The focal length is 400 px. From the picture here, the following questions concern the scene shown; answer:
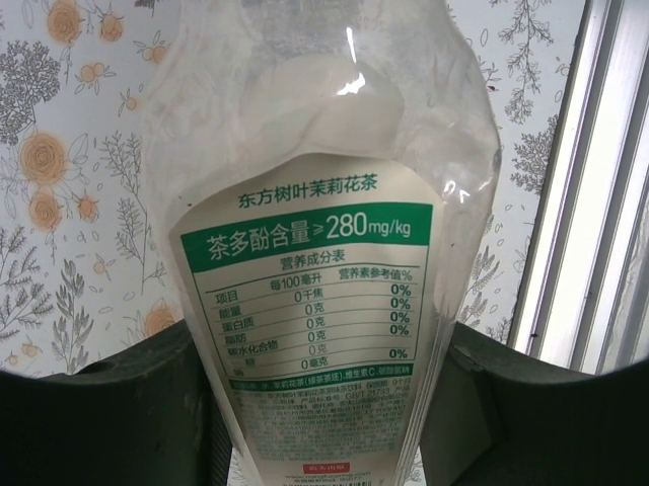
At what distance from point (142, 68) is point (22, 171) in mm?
132

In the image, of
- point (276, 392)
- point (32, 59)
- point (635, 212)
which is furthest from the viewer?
point (32, 59)

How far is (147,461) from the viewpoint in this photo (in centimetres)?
6.7

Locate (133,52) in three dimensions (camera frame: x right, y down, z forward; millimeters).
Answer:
(-142, -146, 298)

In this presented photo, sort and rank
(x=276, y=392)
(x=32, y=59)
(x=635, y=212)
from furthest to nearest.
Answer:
(x=32, y=59) > (x=635, y=212) > (x=276, y=392)

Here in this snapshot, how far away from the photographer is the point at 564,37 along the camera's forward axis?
26.2cm

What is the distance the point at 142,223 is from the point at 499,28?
0.295 metres

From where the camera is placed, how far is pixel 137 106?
0.993 ft

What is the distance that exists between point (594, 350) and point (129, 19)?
420mm

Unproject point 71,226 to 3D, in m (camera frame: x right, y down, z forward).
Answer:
(-0.202, -0.014, 0.319)

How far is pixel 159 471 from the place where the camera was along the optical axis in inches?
2.84

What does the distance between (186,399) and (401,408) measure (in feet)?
0.159

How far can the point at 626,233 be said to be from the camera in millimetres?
270

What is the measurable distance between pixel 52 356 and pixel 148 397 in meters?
0.340

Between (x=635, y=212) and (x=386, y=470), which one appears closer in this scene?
(x=386, y=470)

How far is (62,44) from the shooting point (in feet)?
1.000

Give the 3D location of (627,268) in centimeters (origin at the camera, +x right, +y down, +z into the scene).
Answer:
(21.2, 1.7, 27.2)

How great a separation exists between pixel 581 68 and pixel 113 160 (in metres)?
0.344

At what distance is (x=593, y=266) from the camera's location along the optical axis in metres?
0.275

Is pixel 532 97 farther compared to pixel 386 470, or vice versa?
pixel 532 97

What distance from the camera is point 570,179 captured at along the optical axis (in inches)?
10.64

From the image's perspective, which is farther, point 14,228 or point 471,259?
point 14,228

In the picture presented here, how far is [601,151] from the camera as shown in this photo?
10.48 inches
